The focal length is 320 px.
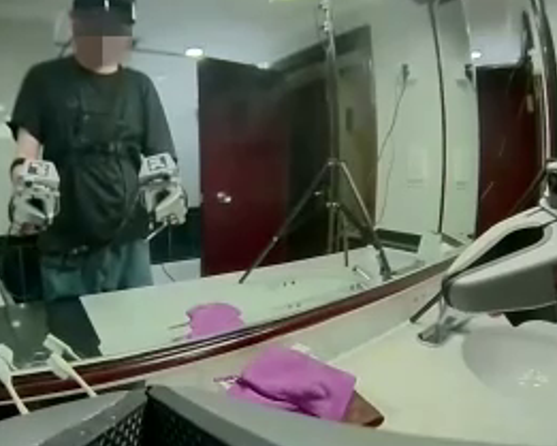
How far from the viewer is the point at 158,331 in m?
0.722

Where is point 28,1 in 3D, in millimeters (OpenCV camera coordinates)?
(-1203, -1249, 1153)

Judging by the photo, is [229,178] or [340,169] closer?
[340,169]

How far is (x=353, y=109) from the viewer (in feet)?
6.140

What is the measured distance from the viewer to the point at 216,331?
47.7 cm

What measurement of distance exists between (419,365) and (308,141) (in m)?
1.855

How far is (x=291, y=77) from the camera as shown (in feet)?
7.654

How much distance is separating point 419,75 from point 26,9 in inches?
81.75

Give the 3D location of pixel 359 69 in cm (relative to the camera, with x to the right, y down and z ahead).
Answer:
(49.0, -83.8, 180.9)

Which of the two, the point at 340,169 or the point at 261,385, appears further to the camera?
the point at 340,169

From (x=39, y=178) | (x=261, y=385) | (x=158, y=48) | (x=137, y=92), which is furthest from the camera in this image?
(x=158, y=48)

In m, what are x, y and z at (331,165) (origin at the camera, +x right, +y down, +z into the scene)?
(0.176, -0.185, 1.100)

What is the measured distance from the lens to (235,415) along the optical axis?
0.085 m

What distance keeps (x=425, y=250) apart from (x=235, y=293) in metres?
0.901

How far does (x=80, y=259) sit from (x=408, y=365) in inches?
35.83

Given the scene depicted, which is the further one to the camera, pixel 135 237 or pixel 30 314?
pixel 135 237

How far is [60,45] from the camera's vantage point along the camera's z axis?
135.7 centimetres

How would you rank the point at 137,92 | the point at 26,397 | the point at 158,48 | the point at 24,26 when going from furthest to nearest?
the point at 158,48 > the point at 24,26 > the point at 137,92 > the point at 26,397

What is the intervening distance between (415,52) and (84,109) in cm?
155.1

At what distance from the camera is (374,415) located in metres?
0.418

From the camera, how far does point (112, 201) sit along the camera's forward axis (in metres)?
0.880

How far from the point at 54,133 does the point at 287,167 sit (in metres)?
1.766

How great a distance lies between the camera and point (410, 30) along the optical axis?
1.561 meters
